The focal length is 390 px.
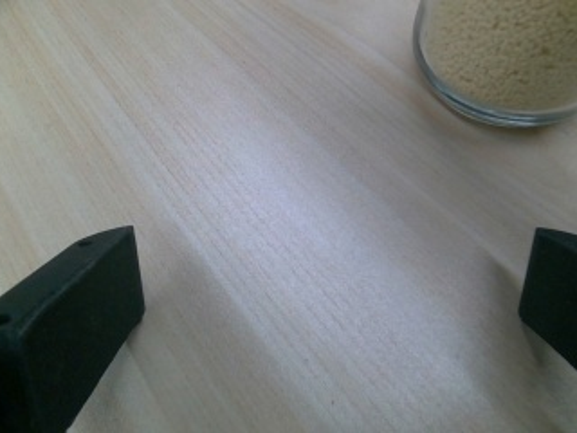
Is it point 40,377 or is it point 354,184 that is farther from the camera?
point 354,184

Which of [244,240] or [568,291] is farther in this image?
[244,240]

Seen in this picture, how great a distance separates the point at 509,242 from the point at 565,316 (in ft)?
0.20

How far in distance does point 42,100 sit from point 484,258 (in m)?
0.19

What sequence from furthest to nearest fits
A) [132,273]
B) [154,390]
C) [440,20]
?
[440,20], [154,390], [132,273]

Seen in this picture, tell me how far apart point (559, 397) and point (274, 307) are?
0.303ft

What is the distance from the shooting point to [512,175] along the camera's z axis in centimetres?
15.2

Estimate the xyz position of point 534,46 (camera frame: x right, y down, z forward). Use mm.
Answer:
(80, -56, 126)

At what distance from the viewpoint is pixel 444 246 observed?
14.0 cm

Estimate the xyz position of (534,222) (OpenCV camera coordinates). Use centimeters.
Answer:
(9.1, 0.2, 14.3)

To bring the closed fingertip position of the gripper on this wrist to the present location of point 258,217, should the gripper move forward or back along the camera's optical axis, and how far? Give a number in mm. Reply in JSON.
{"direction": "forward", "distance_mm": 34}

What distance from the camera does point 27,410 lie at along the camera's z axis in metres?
0.06

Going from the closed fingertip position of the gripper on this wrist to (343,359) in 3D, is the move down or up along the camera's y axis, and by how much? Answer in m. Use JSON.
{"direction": "down", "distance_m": 0.039}

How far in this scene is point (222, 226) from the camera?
0.14 m

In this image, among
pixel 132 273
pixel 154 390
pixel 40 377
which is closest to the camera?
pixel 40 377

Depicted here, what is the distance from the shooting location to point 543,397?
0.12 m

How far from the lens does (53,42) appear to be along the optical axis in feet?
0.60

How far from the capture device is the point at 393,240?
14.1 centimetres

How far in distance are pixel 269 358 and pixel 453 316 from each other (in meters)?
0.06

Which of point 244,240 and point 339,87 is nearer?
point 244,240

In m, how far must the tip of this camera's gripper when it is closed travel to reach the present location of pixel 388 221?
0.04

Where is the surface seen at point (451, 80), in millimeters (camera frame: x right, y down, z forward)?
(66, -55, 156)

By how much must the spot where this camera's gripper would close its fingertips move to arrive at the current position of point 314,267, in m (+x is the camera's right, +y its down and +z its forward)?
(-0.002, 0.011, 0.025)

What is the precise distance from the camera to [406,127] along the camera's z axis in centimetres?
16.3

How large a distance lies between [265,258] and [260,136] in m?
0.05

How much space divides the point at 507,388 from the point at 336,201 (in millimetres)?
83

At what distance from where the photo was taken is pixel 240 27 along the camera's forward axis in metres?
0.19
